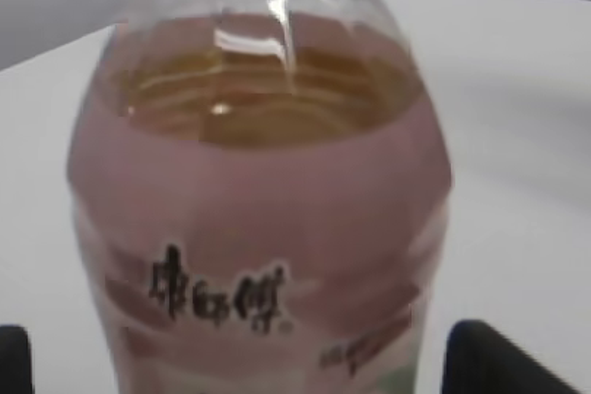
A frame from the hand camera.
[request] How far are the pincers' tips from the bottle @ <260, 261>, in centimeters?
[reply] About 3.3 cm straight-line.
